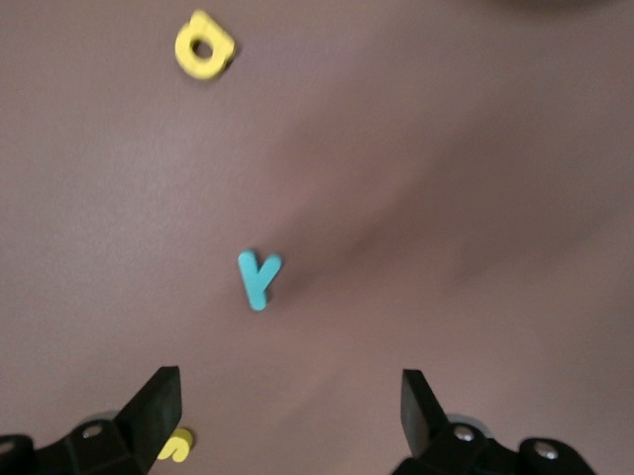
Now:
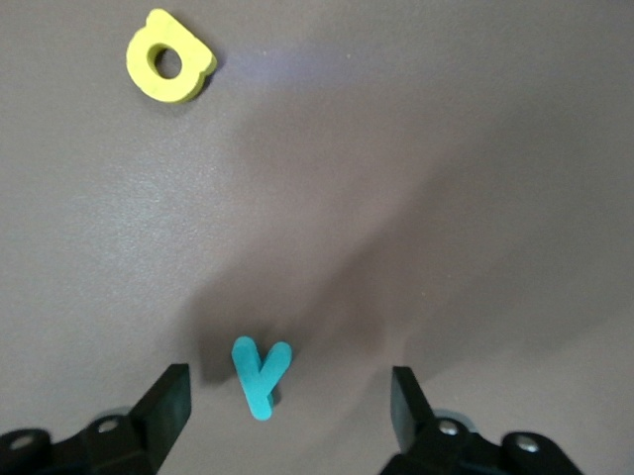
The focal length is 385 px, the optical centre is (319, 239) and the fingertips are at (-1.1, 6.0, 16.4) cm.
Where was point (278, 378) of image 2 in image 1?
[271, 278]
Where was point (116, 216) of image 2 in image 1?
[158, 157]
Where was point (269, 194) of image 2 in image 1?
[270, 144]
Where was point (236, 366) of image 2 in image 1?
[240, 270]
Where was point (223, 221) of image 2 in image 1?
[235, 163]
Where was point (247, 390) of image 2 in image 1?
[247, 287]
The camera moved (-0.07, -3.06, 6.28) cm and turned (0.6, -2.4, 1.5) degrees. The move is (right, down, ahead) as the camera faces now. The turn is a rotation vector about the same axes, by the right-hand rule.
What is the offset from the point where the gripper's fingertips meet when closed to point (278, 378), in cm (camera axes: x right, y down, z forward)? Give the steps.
In image 1: (271, 278)
Lens distortion: small
Without the rotation = (271, 278) rotated by (-0.6, 2.4, -1.5) degrees = (288, 283)
Shift in y = 283 - 378 = -95 px
Pixels from centre = 283 - 239 = 44 px
Depth = (focal length * move down - pixels from centre * move ahead) / shift = (385 * (-3.06) - 44 * 6.28) / (-95) = (-1178.1 - 276.32) / (-95) = -1454.42 / (-95) = 15.3 cm
Right of the camera = (x - centre x) * depth / focal length = (278 - 319) * 15.3 / 385 = -1.6 cm
Down from the camera = (y - centre y) * depth / focal length = (378 - 239) * 15.3 / 385 = 5.5 cm
From the fingertips = (right, down, depth) - fingertips = (-1.6, 5.5, 15.3) - (-1.1, 6.0, 16.4) = (-0.5, -0.5, -1.1) cm
Is that point where the fingertips would close? yes
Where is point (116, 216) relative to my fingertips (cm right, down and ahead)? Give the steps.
In image 1: (158, 157)
Lens distortion: small
Without the rotation = (158, 157) rotated by (-0.6, 2.4, -1.5) degrees = (175, 166)
Shift in x = 175 - 116 = 59 px
Pixels from centre = 175 - 319 = -144 px
Depth = (focal length * move right - pixels from centre * move ahead) / shift = (385 * (-0.07) - (-144) * 6.28) / 59 = (-26.95 - (-904.32)) / 59 = 877.37 / 59 = 14.9 cm
Right of the camera = (x - centre x) * depth / focal length = (116 - 319) * 14.9 / 385 = -7.9 cm
Down from the camera = (y - centre y) * depth / focal length = (216 - 239) * 14.9 / 385 = -0.9 cm
From the fingertips = (right, down, depth) - fingertips = (-7.9, -0.9, 14.9) - (-1.1, 6.0, 16.4) = (-6.8, -6.9, -1.5) cm
Is that point where the fingertips would close? no
